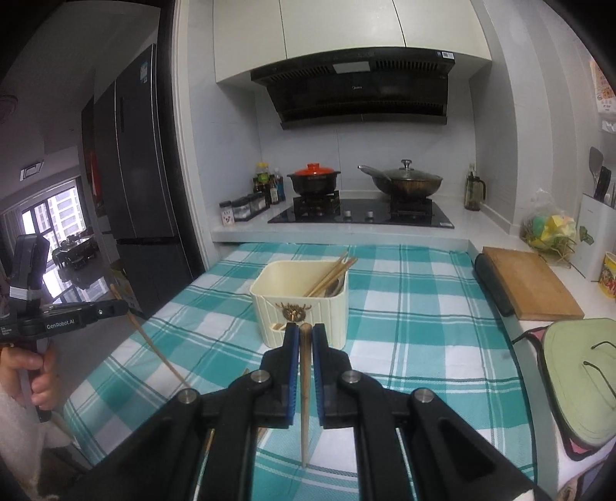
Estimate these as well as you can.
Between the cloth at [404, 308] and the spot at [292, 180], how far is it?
78.7 cm
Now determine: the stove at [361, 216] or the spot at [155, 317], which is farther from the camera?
the stove at [361, 216]
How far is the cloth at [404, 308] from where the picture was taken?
48.3 cm
